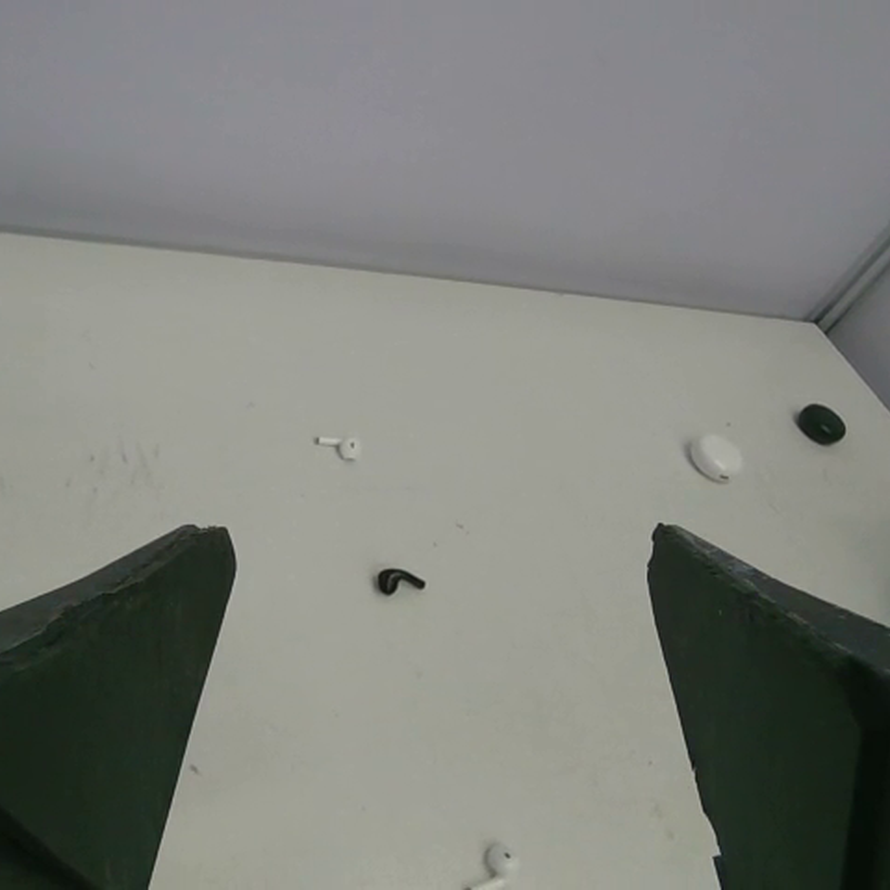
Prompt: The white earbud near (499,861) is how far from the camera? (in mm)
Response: 377 millimeters

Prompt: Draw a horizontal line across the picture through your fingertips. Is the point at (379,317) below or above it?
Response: Above

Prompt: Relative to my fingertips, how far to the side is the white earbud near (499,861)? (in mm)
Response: Right 35 millimeters

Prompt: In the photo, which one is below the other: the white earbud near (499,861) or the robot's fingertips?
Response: The white earbud near (499,861)

